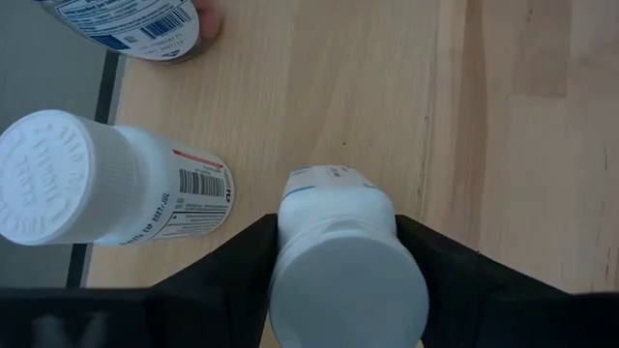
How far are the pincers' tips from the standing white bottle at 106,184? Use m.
about 0.078 m
